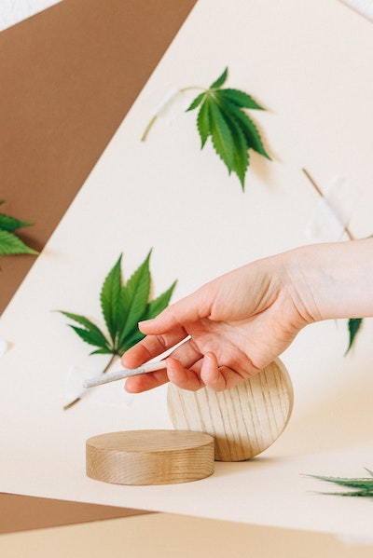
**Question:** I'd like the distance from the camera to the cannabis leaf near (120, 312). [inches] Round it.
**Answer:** 49 in

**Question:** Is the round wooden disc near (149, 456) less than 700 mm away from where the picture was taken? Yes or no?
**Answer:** no

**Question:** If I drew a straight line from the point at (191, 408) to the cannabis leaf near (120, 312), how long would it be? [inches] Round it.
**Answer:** 8 in

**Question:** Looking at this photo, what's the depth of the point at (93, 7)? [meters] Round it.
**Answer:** 1.26 m

